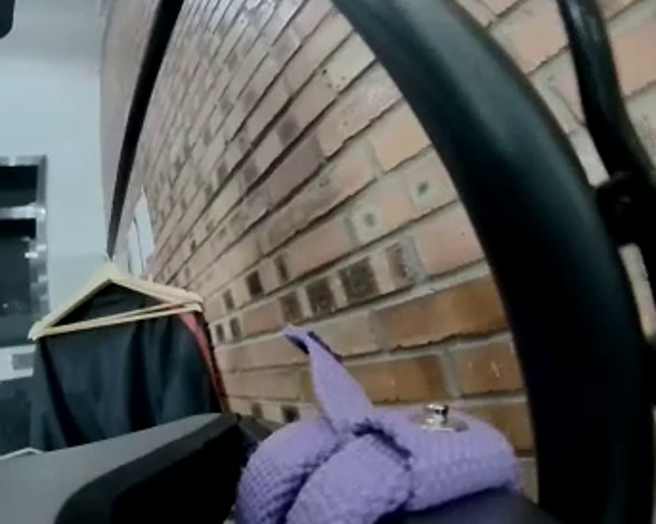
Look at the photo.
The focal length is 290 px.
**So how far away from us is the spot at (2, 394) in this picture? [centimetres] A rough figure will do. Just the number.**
111

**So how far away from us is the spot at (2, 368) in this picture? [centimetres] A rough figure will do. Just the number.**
117

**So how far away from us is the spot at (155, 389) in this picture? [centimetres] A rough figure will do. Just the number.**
55

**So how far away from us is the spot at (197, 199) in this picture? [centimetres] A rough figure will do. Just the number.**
65

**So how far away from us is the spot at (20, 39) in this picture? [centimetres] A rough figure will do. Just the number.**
172

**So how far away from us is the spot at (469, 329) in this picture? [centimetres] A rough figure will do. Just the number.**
28

